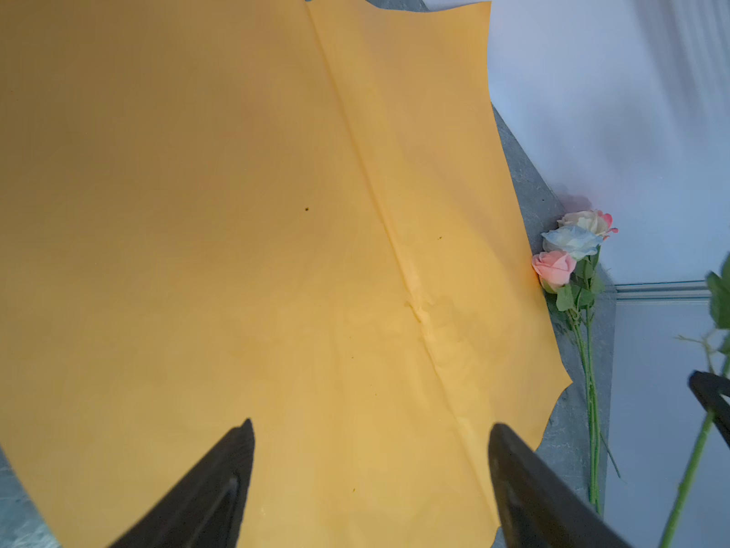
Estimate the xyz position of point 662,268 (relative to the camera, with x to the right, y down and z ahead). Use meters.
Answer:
(0.638, -0.012, 0.664)

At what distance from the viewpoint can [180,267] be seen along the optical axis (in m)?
0.20

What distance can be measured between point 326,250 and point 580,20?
40.8 centimetres

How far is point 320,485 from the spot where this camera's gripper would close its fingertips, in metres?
0.19

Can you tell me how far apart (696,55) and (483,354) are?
41.7 centimetres

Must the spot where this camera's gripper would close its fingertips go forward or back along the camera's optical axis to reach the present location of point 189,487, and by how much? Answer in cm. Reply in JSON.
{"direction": "back", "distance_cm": 2.6}

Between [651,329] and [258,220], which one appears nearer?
[258,220]

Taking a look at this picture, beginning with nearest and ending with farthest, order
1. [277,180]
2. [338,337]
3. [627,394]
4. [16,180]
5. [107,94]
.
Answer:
[16,180]
[107,94]
[277,180]
[338,337]
[627,394]

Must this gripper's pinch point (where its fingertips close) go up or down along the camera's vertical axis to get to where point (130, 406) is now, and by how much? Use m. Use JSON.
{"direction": "down", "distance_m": 0.023}

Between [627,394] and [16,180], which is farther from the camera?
[627,394]

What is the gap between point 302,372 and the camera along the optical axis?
0.809 feet

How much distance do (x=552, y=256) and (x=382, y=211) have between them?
31.6 centimetres

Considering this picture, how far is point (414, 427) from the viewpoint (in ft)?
1.02

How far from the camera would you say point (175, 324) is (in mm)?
197

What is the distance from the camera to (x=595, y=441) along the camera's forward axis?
57.5 centimetres

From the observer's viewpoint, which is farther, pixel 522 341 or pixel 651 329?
pixel 651 329

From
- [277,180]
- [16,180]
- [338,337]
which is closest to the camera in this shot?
[16,180]

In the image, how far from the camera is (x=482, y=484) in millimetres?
365

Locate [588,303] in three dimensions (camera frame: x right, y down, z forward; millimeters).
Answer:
(386, 47, 535)

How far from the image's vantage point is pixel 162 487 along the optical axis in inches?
7.38

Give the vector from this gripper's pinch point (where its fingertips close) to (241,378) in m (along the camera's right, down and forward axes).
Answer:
(-0.086, 0.020, 0.124)

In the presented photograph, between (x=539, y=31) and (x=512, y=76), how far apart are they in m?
0.06

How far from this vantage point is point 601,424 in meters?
0.62

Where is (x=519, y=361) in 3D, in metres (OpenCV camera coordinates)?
(0.219, 0.115, 0.439)

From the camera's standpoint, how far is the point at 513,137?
1.617 feet

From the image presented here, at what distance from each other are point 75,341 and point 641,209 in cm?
78.2

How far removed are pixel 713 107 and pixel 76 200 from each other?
678 millimetres
